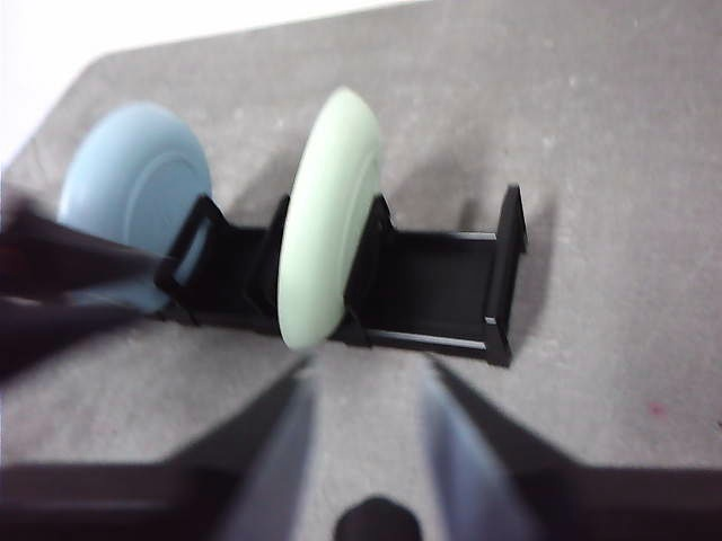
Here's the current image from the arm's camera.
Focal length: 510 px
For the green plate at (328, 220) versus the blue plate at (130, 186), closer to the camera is the green plate.
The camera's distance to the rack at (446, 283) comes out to four hundred forty-five millimetres.
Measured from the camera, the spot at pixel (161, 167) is four hundred thirty-seven millimetres away.
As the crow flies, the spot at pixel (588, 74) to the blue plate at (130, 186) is four hundred fifty-two millimetres.
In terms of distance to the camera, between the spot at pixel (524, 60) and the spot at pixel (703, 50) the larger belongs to the spot at pixel (524, 60).
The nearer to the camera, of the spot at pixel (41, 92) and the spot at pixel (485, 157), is the spot at pixel (485, 157).
